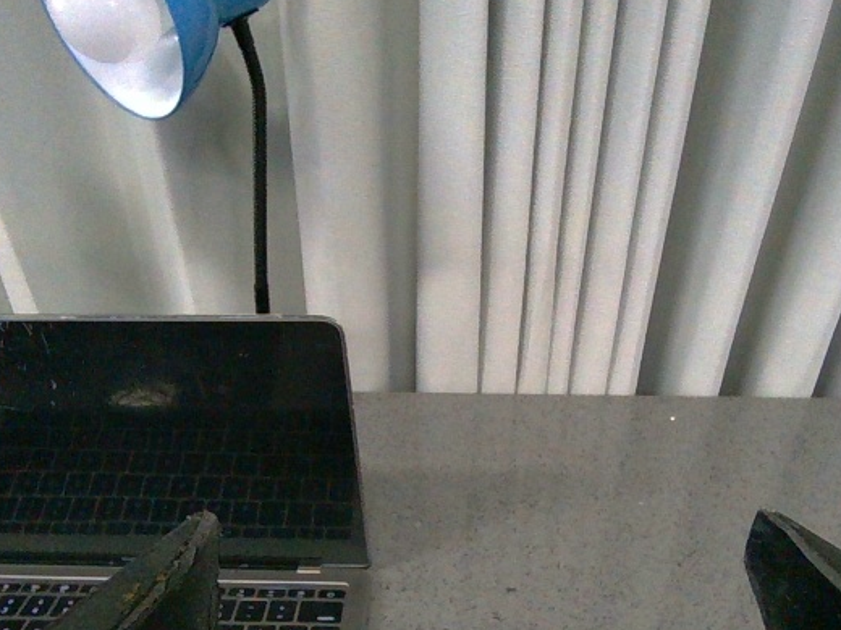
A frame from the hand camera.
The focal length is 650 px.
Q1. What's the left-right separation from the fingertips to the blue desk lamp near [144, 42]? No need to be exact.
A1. left: 16 cm

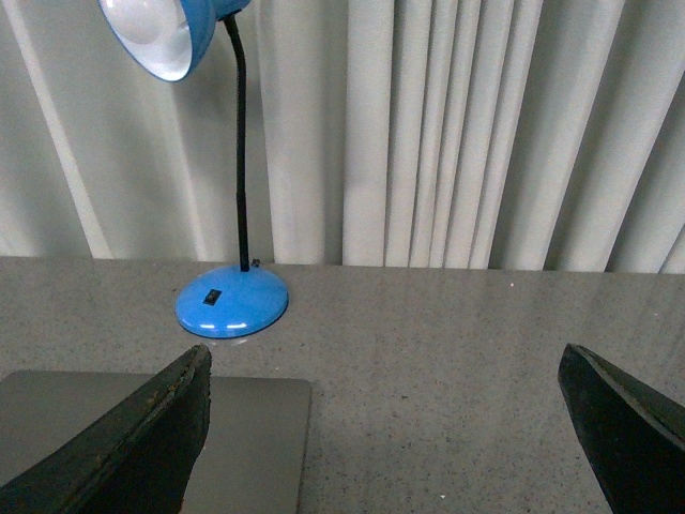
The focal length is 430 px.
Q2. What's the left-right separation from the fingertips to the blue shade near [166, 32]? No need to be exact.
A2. left: 16 cm

